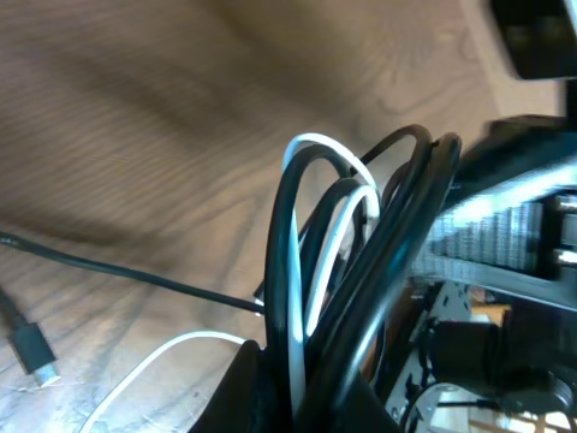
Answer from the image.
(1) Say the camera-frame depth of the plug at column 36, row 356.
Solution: 18.9 cm
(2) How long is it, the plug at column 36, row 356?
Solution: 3.3 cm
